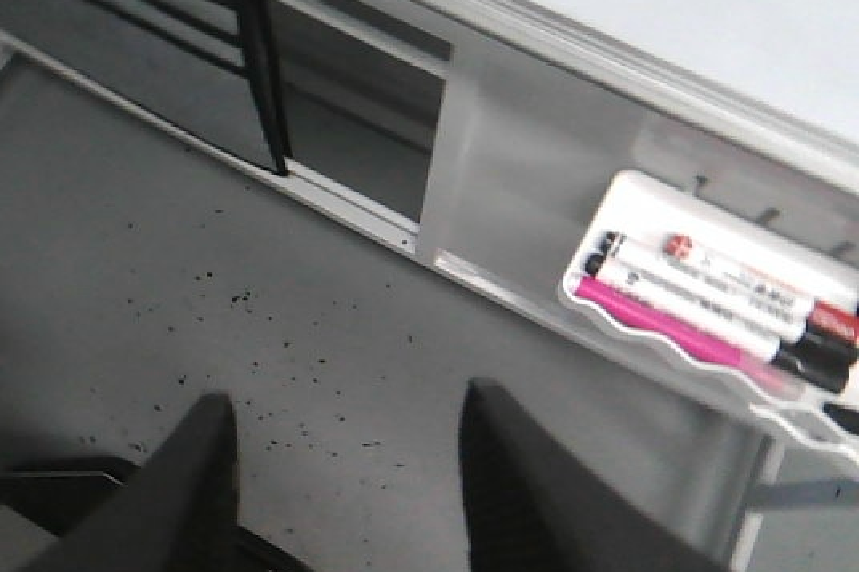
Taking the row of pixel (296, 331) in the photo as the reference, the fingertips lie below it.
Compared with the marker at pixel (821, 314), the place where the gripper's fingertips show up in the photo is lower.
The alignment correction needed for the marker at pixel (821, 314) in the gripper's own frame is 252 mm to the right and 119 mm down.
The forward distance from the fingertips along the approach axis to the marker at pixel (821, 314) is 276 mm.
